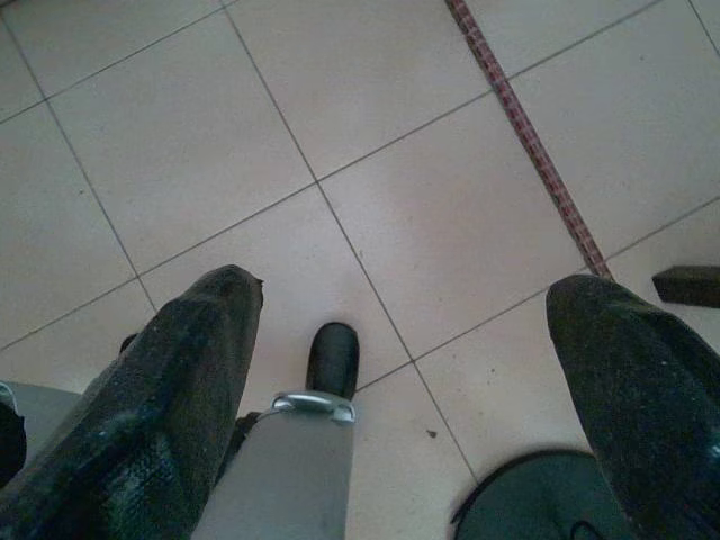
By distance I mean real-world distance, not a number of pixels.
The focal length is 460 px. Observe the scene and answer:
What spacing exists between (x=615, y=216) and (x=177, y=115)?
0.65 meters

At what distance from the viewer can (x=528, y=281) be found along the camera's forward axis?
0.65 m

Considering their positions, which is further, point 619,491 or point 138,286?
point 138,286

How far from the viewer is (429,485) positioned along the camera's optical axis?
2.139 ft

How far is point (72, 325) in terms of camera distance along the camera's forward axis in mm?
644

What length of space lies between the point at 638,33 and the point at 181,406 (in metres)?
0.82

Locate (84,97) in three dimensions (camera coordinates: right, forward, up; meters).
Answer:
(-0.390, 0.645, 0.240)

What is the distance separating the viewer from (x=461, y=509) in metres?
0.65

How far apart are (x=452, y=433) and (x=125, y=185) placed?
593 millimetres

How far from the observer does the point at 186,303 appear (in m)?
0.08

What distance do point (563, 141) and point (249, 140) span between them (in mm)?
454

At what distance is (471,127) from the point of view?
0.65m

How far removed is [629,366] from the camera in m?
0.07

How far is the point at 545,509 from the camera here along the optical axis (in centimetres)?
63.1

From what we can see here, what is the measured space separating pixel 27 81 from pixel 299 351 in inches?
21.57

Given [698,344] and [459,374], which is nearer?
[698,344]

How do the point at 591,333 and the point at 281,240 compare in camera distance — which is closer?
the point at 591,333

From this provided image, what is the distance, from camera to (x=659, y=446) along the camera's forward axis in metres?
0.07

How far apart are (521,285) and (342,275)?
259 millimetres

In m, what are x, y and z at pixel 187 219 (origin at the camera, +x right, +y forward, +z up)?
(-0.243, 0.647, 0.064)

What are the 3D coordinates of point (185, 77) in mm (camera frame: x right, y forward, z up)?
(-246, 645, 269)
